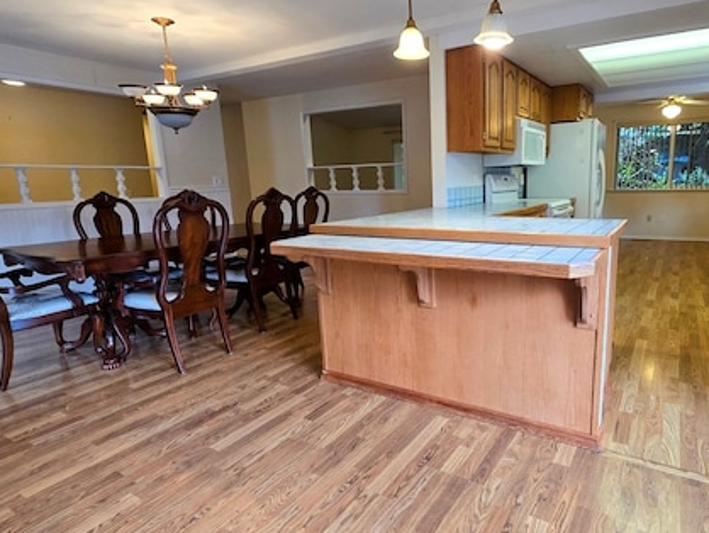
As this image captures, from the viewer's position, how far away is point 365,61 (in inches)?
173

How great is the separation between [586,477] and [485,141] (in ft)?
8.31

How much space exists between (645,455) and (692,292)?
2.95 m

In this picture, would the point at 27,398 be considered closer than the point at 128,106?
Yes

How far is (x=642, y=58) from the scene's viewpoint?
155 inches

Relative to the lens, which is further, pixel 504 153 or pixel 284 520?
pixel 504 153

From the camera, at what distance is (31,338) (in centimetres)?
395

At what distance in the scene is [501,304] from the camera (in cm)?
190

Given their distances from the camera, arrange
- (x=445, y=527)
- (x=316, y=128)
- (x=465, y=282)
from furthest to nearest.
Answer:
(x=316, y=128)
(x=465, y=282)
(x=445, y=527)

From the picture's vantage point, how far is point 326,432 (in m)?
2.11

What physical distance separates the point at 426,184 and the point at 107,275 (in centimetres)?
354

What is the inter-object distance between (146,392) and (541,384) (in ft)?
7.13

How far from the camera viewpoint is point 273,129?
657cm

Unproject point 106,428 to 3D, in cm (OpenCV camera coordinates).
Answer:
(-116, 78, 236)

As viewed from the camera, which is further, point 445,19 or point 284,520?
point 445,19

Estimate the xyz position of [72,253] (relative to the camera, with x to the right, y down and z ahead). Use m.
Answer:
(-1.69, -0.08, 3.04)

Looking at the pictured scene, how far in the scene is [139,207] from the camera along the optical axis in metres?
5.28

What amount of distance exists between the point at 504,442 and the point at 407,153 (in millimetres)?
4183

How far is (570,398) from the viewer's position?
5.81 ft

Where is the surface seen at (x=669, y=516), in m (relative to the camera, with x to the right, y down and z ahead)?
(1.09, 0.86, 1.34)

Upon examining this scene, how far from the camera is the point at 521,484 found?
1.59m

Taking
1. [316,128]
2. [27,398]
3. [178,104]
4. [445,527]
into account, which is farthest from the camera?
[316,128]

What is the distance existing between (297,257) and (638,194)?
6.70m
